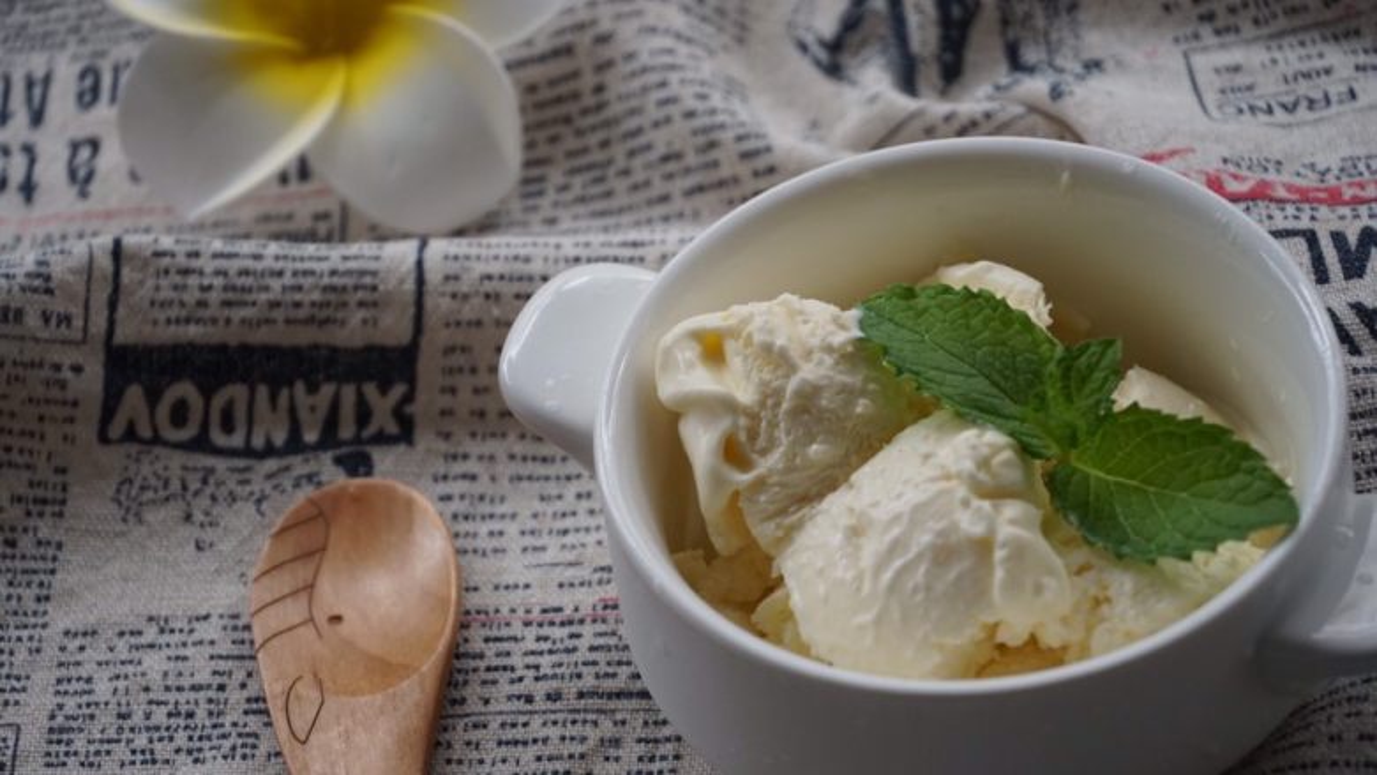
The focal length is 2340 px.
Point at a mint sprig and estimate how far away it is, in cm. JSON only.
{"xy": [1079, 426], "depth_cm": 31.9}
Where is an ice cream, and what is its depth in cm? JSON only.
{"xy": [901, 505], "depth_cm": 31.0}
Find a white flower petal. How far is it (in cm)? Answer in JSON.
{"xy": [221, 115], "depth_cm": 45.3}
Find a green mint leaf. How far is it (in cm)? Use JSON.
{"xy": [1167, 486], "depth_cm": 31.1}
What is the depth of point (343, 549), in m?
0.40
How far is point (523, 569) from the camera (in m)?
0.40
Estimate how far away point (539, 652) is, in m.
0.38
